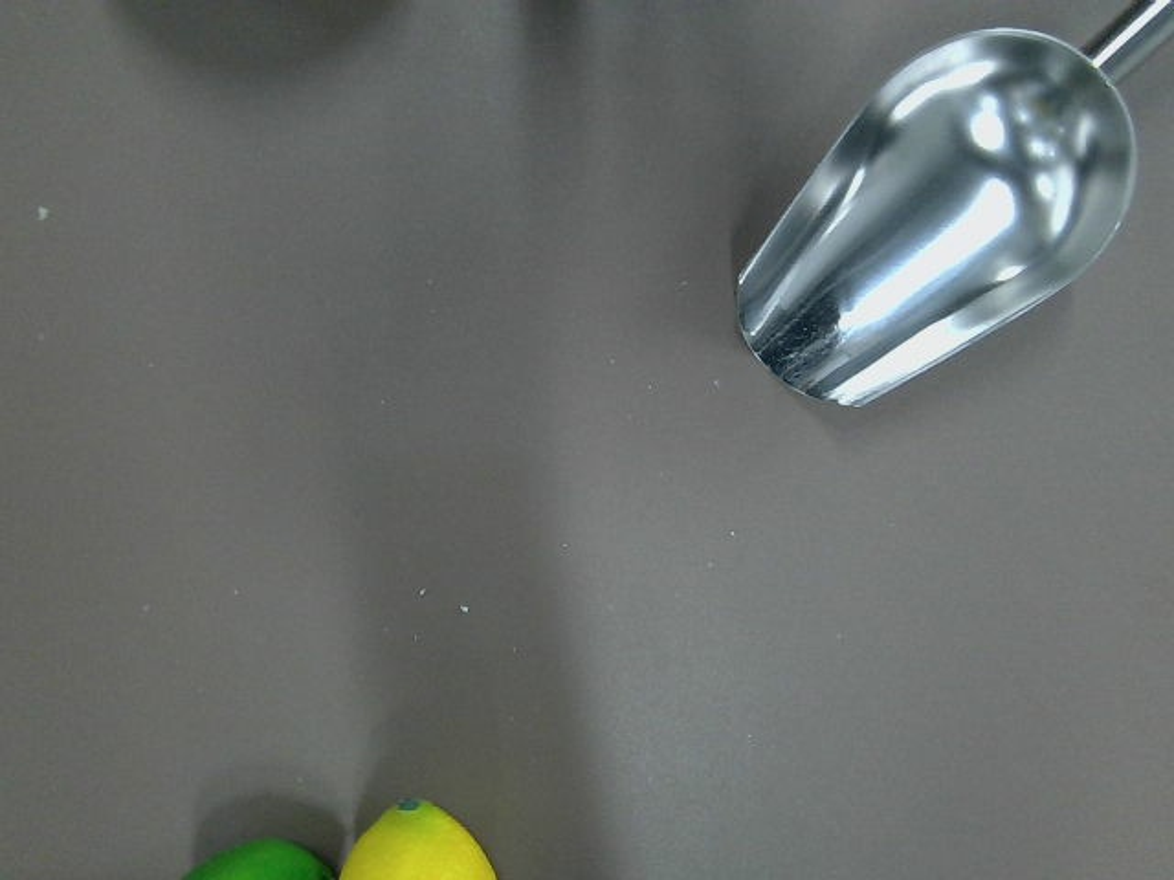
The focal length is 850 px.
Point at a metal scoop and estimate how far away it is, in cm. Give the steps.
Position in the image: (976, 187)
Edge pixels: (896, 73), (1043, 299)
Apparent span = sqrt((1043 - 896)^2 + (299 - 73)^2) = 270 px
Real span ≈ 10.0 cm
Distance from the camera = focal length * real span / apparent span = 850 * 10.0 / 270 = 31.5 cm
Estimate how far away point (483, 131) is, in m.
0.345
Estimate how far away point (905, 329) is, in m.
0.321
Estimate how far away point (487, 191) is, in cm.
34.7
